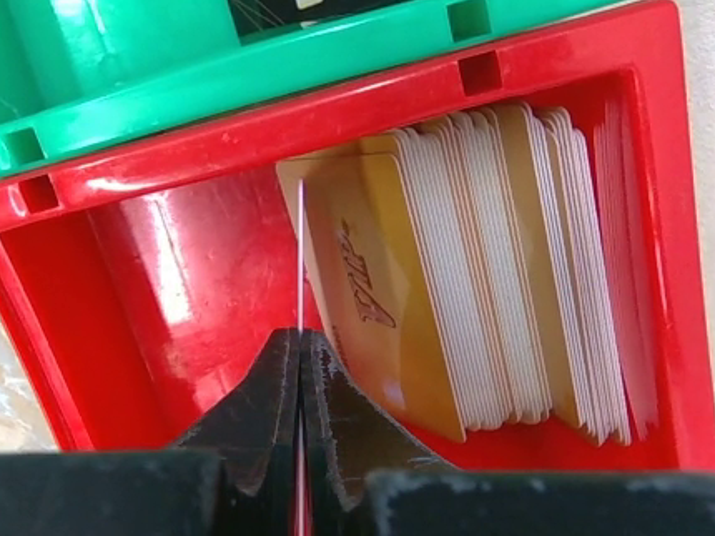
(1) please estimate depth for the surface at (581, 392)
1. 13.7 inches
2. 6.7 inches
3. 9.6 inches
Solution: 2.
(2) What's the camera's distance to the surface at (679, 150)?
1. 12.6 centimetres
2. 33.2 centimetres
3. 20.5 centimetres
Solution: 1.
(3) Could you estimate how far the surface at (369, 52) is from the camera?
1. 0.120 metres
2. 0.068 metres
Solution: 1.
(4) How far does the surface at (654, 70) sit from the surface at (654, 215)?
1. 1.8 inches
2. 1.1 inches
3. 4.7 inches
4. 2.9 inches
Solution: 2.
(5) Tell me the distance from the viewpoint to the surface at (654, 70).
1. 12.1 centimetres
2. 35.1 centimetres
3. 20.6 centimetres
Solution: 1.
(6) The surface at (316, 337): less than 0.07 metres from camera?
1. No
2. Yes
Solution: 1.
